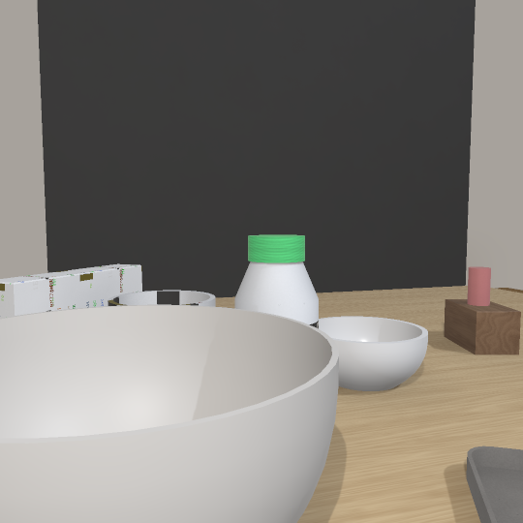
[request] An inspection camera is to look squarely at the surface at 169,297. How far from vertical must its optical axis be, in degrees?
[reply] 90
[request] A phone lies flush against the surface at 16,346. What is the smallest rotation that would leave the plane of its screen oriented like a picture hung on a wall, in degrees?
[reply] 4
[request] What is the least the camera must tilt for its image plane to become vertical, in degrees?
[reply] 5
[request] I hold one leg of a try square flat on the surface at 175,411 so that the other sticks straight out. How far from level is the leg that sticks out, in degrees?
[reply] 32
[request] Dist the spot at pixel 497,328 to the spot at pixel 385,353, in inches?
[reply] 6.5
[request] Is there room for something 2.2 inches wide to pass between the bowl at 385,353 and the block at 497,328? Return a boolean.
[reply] True
